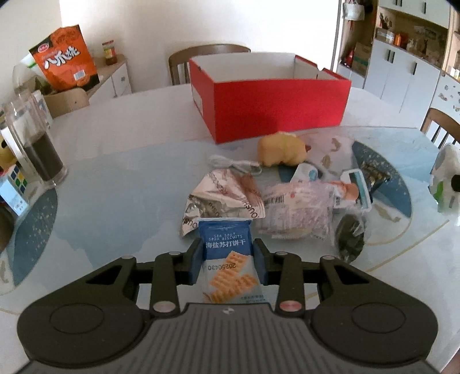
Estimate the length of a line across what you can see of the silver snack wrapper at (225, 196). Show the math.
Real size ≈ 8.0 cm
Edge pixels: (186, 206), (258, 189)
Size in pixels = √((258 - 186)² + (206 - 189)²) = 74 px
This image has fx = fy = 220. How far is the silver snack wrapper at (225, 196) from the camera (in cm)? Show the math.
Distance from the camera = focal length × real size / size in pixels = 220 × 8.0 / 74 = 23.8 cm
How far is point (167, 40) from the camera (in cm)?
92.4
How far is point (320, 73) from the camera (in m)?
0.40
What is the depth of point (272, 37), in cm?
100.4
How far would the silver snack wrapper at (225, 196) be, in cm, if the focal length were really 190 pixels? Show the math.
Distance from the camera = focal length × real size / size in pixels = 190 × 8.0 / 74 = 20.5 cm
